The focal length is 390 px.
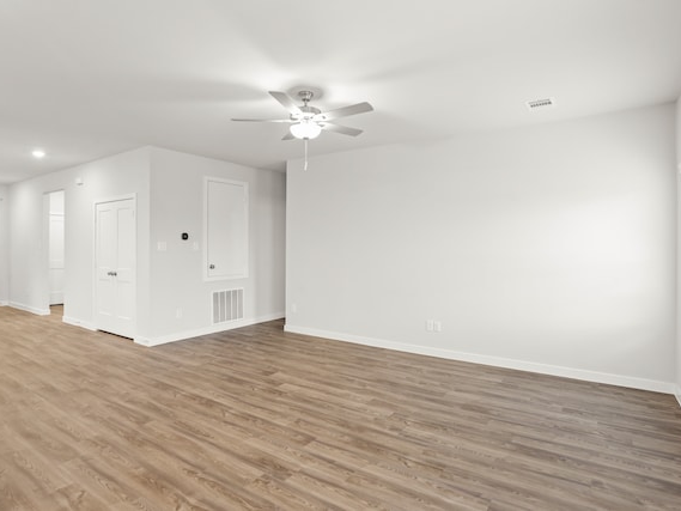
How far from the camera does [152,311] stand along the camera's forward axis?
5.31 meters

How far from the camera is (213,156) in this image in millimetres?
5844

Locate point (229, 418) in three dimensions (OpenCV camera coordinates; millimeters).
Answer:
(-874, 1280, 3097)

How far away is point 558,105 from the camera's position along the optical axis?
3.65 m

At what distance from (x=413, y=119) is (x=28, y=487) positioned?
414cm

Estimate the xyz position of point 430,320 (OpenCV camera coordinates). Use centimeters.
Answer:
(113, 81, 490)

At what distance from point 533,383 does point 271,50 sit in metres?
3.78

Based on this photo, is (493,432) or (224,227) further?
(224,227)

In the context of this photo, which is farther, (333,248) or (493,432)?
(333,248)

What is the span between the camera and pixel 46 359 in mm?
4680

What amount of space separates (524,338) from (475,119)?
2.43 m

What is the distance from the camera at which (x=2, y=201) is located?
28.5 ft

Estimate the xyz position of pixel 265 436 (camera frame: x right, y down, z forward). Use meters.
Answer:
(-0.54, 1.29, 2.80)

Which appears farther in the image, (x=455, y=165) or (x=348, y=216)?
(x=348, y=216)

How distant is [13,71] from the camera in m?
3.01

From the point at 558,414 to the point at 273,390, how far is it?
2459 mm

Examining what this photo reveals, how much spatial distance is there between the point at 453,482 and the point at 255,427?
1.46 m

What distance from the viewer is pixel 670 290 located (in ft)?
11.7

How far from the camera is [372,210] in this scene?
17.6 feet

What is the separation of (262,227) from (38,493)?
5071 mm

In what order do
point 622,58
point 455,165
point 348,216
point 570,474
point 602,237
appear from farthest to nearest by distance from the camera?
point 348,216 → point 455,165 → point 602,237 → point 622,58 → point 570,474

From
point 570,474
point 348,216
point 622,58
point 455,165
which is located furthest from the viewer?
point 348,216

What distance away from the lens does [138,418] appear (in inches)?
122
